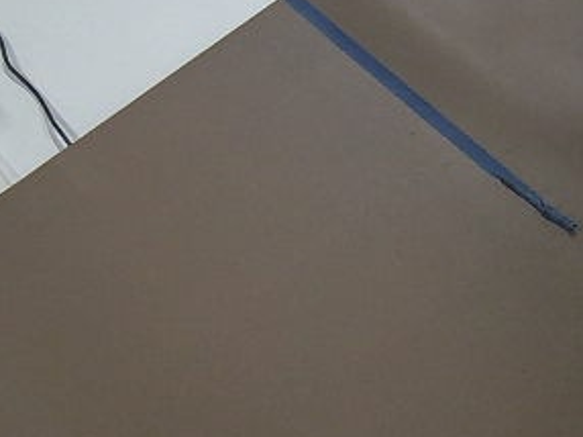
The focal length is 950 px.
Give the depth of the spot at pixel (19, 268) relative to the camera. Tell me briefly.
From the viewpoint of this photo, the spot at pixel (19, 268) is 0.568 m away.
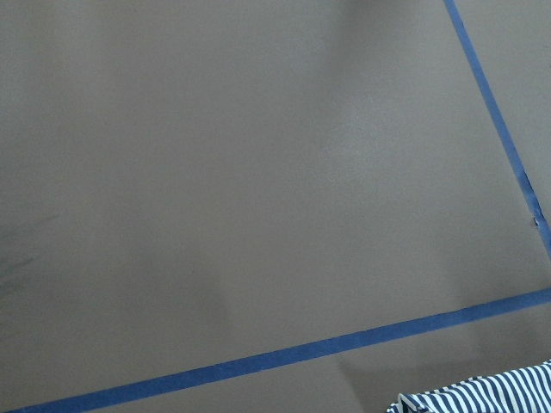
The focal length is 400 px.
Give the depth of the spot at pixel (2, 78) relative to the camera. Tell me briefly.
From the viewpoint of this photo, the spot at pixel (2, 78) is 0.298 m away.
